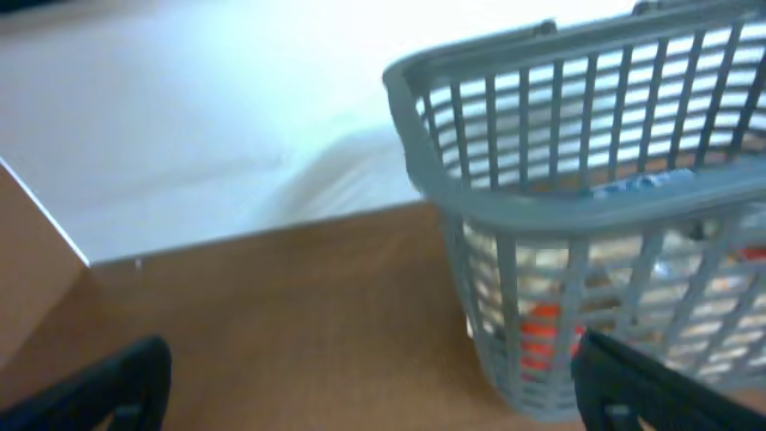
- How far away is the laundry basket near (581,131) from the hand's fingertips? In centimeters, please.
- 42.9 centimeters.
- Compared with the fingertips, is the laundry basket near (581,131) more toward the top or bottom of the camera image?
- Top.
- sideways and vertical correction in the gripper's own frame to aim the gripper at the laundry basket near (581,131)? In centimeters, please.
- Right: 22.2 centimeters, down: 3.4 centimeters.
